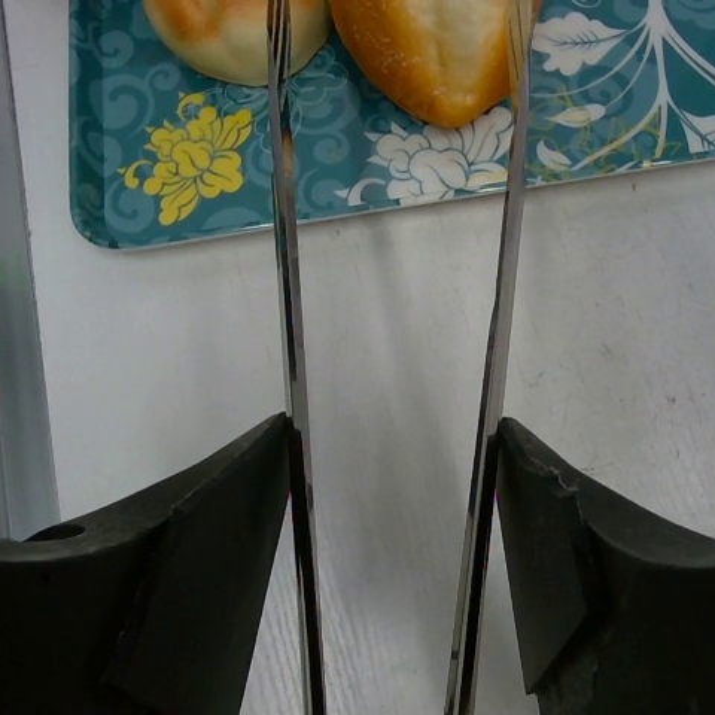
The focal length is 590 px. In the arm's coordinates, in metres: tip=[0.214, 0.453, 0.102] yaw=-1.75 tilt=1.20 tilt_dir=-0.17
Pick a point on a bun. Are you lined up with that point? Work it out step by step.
Bun: at (432, 52)
Where the gripper would land if it went straight down: (407, 473)
Gap right in the picture: about 0.010 m
Gap up in the picture: about 0.153 m
Picture right, in the arm's axes = (cos(yaw), sin(yaw)) = (cos(-1.75), sin(-1.75)) = (-0.178, -0.984)
Picture up, in the arm's axes = (-sin(yaw), cos(yaw)) = (0.984, -0.178)
Move = gap right * picture right + gap up * picture up = 0.010 * (-0.178, -0.984) + 0.153 * (0.984, -0.178) = (0.149, -0.037) m
Goal = tip + move = (0.214, 0.453) + (0.149, -0.037) = (0.363, 0.416) m
Length of the move = sqrt(0.149^2 + (-0.037)^2) = 0.154 m
Lined up (within 0.02 m)? 0.154 >= 0.02, so no
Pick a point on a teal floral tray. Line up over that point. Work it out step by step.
Teal floral tray: at (644, 82)
Where the gripper would land if it went straight down: (407, 473)
Gap right in the picture: about 0.106 m
Gap up in the picture: about 0.174 m
Picture right, in the arm's axes = (cos(yaw), sin(yaw)) = (cos(-1.75), sin(-1.75)) = (-0.178, -0.984)
Picture up, in the arm's axes = (-sin(yaw), cos(yaw)) = (0.984, -0.178)
Move = gap right * picture right + gap up * picture up = 0.106 * (-0.178, -0.984) + 0.174 * (0.984, -0.178) = (0.152, -0.135) m
Goal = tip + move = (0.214, 0.453) + (0.152, -0.135) = (0.366, 0.318) m
Length of the move = sqrt(0.152^2 + (-0.135)^2) = 0.203 m
Lined up to begin with (within 0.02 m)? 0.203 >= 0.02, so no
